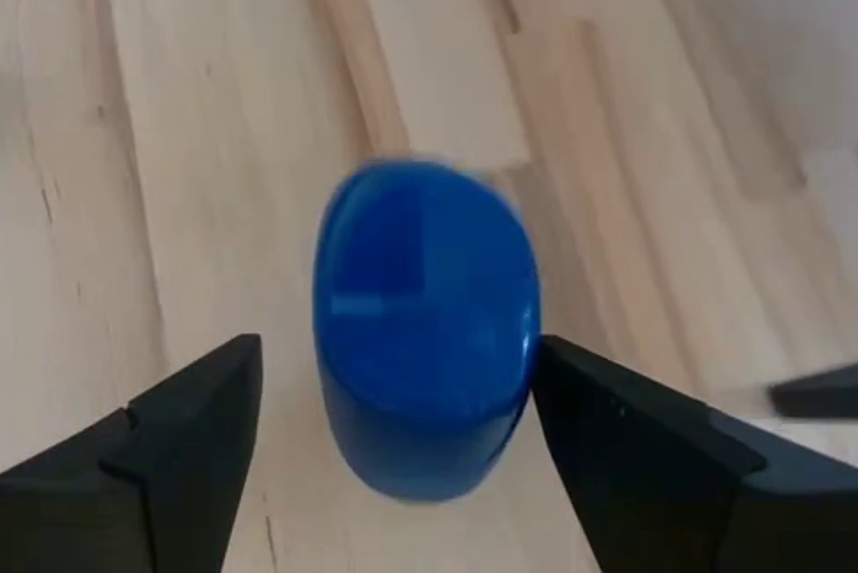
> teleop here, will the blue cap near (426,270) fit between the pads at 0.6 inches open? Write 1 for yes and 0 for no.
0
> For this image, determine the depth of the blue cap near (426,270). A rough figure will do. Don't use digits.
four inches
